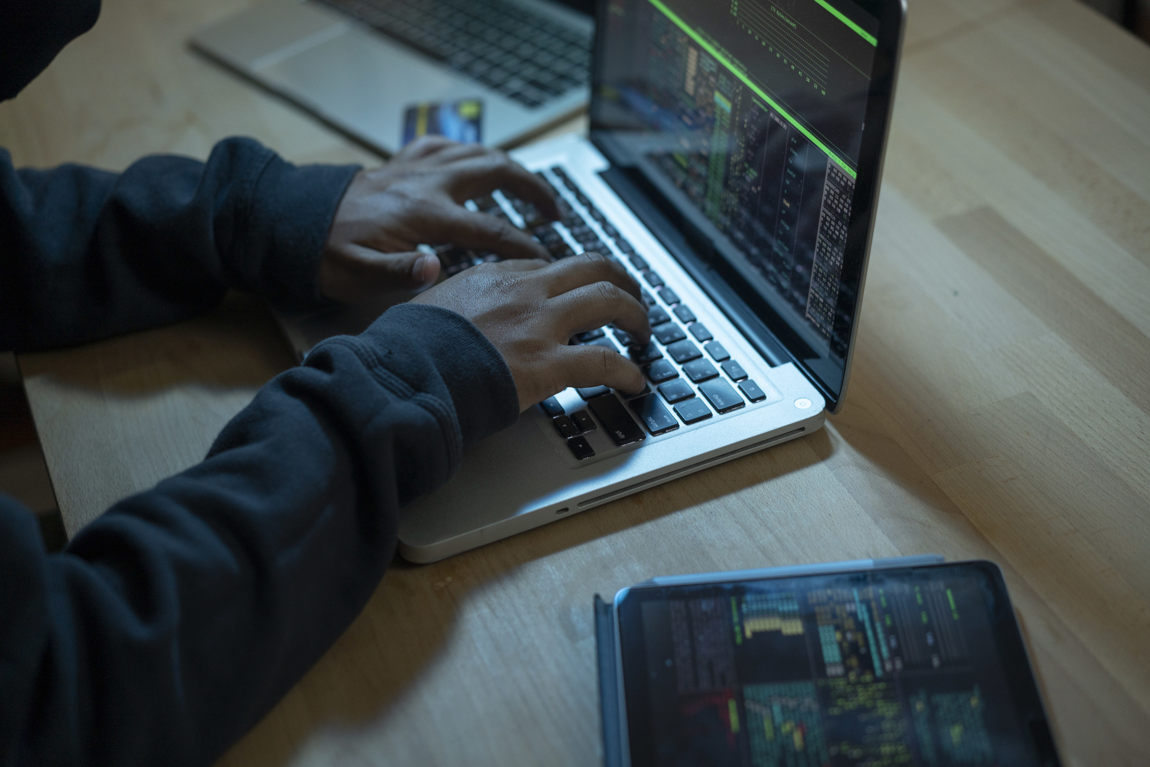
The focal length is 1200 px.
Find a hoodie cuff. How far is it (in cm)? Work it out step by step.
Position in the image: (447, 365)
Edge pixels: (383, 314), (514, 420)
Apparent size = sqrt((514 - 383)^2 + (420 - 314)^2) = 169 px
Real size: about 9.3 cm
Distance = focal length * real size / apparent size = 1200 * 9.3 / 169 = 66.0 cm
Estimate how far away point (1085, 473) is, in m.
0.701
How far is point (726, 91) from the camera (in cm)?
74.9
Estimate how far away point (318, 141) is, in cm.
95.2
